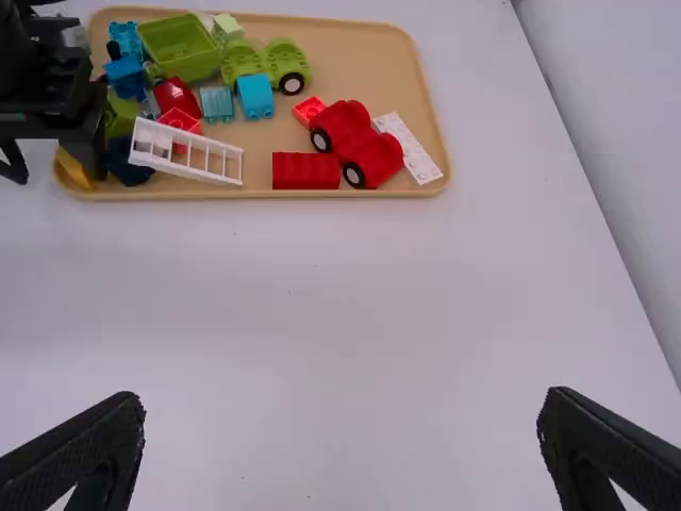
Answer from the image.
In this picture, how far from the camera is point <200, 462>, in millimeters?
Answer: 292 mm
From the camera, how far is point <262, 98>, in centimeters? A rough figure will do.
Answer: 42 cm
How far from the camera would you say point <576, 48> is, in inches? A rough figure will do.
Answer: 21 in
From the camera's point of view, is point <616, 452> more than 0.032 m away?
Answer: yes
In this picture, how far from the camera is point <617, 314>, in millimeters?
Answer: 404 mm
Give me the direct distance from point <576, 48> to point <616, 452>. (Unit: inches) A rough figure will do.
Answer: 24 in
